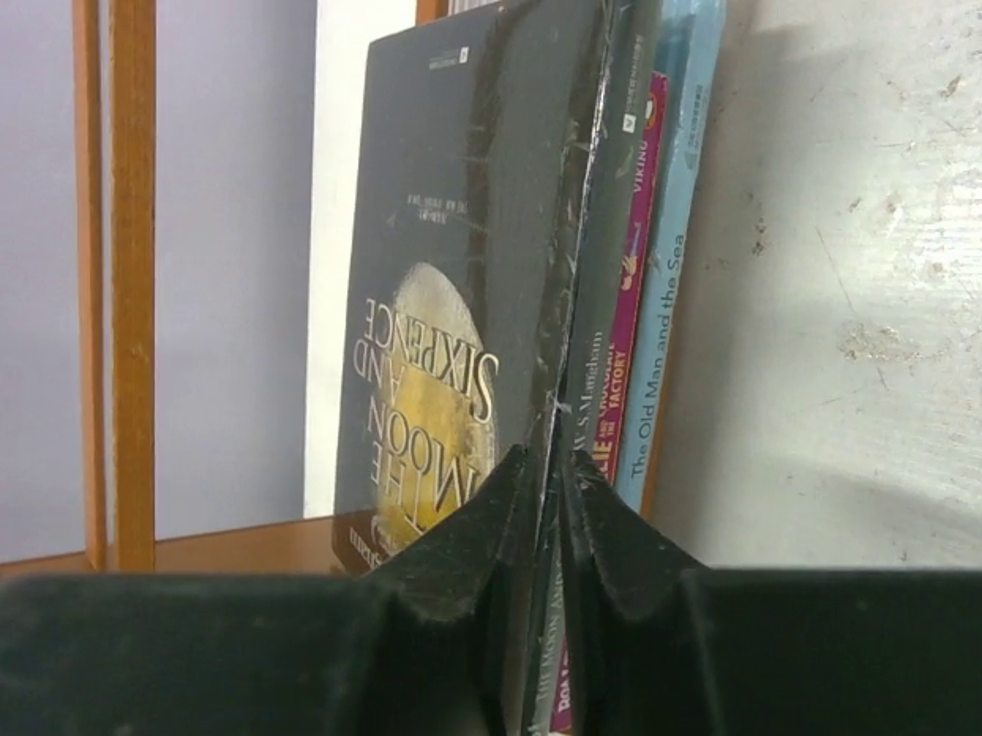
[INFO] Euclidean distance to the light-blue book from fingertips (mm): 116
